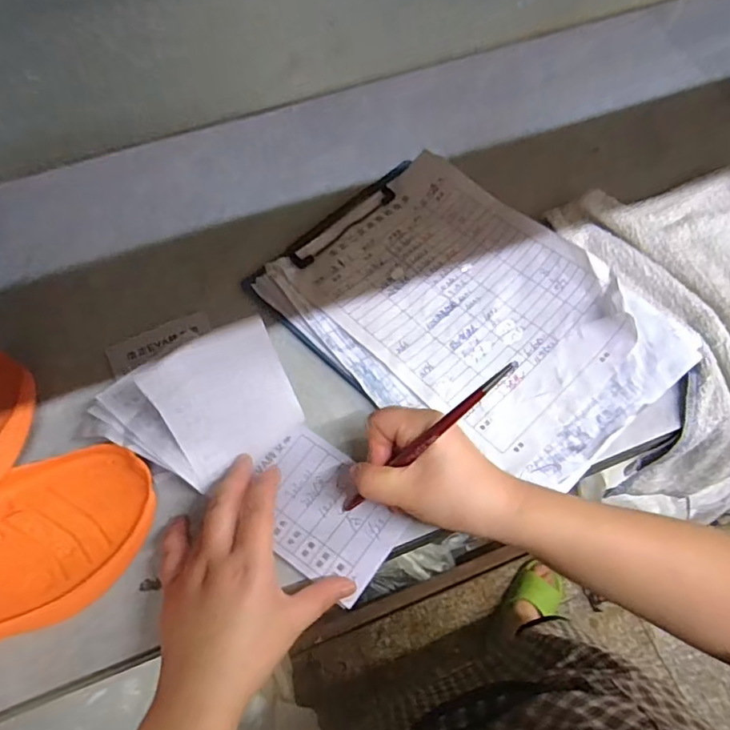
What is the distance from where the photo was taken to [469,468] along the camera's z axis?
34.7 cm

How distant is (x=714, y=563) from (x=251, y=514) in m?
0.274

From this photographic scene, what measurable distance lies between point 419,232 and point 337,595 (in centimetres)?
32.0

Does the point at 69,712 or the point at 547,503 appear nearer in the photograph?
the point at 547,503

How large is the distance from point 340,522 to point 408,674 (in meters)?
0.992

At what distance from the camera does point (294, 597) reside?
0.341 metres

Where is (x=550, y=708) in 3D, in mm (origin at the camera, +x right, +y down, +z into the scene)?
(144, 268, 409)

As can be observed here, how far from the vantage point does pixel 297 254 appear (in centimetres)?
49.8

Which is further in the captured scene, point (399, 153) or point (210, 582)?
point (399, 153)

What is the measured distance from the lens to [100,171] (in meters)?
0.553

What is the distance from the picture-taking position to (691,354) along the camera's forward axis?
41.2 cm

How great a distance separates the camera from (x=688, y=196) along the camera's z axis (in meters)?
0.537

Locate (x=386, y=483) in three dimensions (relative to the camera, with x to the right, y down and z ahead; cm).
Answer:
(1.3, 7.5, 34.5)

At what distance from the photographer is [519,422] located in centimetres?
41.9

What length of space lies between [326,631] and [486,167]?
1.001 m

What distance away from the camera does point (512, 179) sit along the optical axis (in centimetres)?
55.6

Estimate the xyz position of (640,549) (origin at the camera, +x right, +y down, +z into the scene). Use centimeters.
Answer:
(16.5, 11.1, 32.1)

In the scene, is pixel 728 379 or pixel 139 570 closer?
pixel 139 570

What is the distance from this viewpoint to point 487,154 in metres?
0.573

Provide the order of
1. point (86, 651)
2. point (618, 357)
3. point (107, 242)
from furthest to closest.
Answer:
point (107, 242), point (618, 357), point (86, 651)

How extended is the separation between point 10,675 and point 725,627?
444 mm

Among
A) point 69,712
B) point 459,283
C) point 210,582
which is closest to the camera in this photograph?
point 210,582

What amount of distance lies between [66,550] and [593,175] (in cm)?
56.3
